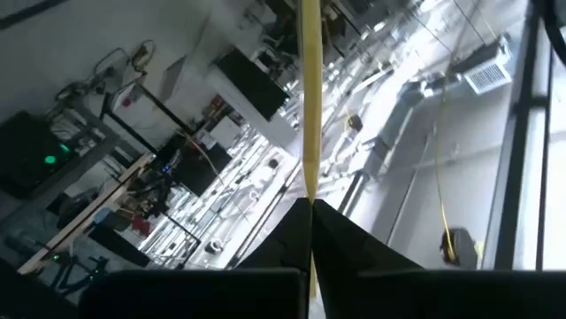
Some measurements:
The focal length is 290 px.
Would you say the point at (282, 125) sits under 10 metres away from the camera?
Yes.

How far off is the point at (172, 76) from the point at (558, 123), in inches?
162.8 inches.

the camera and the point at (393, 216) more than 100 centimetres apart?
Yes.

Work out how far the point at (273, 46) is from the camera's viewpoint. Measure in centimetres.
547.3 centimetres.

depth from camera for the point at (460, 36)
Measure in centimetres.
395.3 centimetres.

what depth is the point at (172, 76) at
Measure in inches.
156.9 inches.

